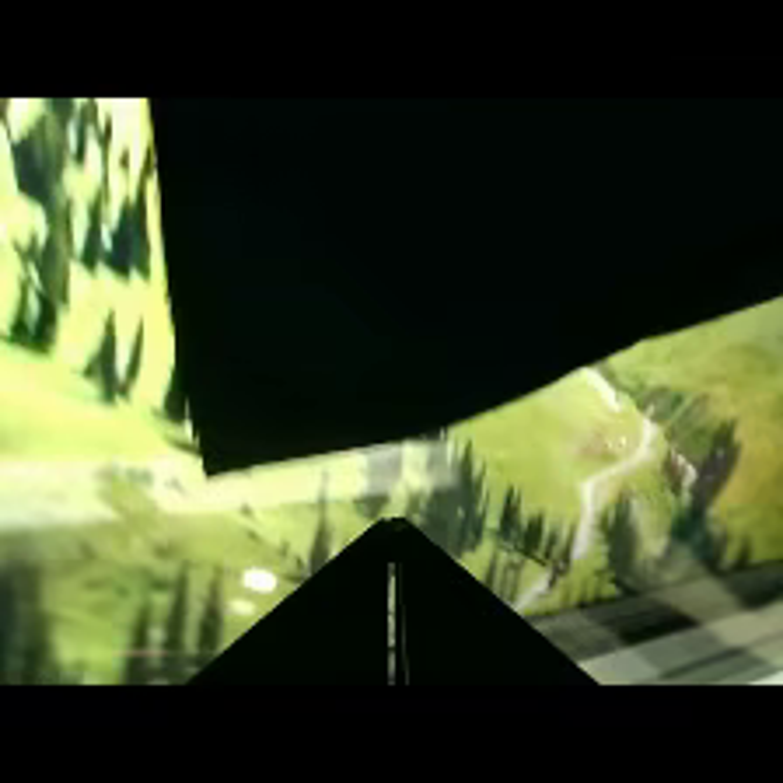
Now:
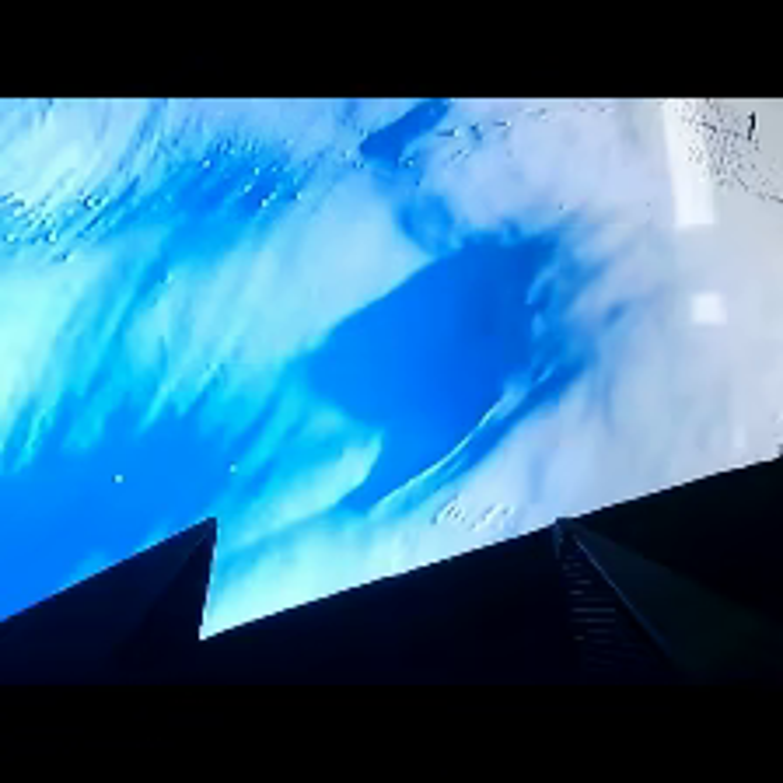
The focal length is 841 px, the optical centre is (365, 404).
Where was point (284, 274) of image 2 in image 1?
out of view
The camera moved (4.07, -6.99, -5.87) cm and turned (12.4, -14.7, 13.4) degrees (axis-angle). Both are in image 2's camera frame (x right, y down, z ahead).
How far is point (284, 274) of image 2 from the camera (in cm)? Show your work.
Match in image 1: out of view, so can't triangulate
Estimated depth ~ 32.6 cm
